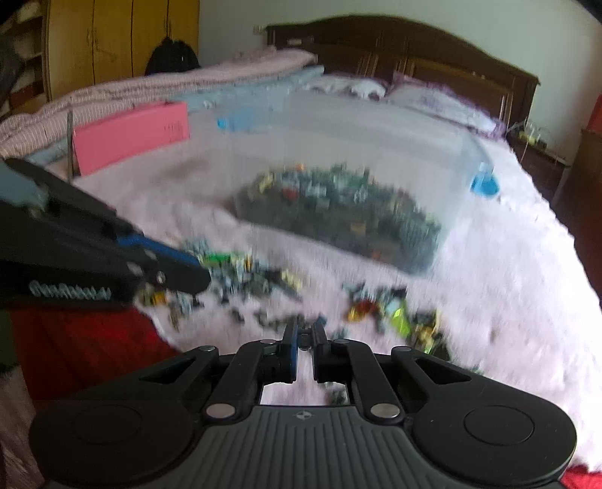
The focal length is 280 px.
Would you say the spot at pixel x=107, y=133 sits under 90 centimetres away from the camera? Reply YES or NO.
YES

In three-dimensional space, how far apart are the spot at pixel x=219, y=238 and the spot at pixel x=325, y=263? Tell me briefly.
About 11.9 centimetres, straight-line.

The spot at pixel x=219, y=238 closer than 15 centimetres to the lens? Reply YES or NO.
NO

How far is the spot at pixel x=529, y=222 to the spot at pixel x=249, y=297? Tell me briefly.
Roughly 54.6 centimetres.

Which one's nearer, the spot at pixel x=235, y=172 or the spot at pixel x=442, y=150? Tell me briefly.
The spot at pixel x=442, y=150, by the look of it.

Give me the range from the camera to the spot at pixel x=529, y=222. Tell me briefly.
42.4 centimetres or so.

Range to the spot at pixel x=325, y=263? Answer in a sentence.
Its depth is about 27.9 centimetres.

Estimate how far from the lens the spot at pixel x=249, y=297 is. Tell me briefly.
Looks like 24.1 centimetres.

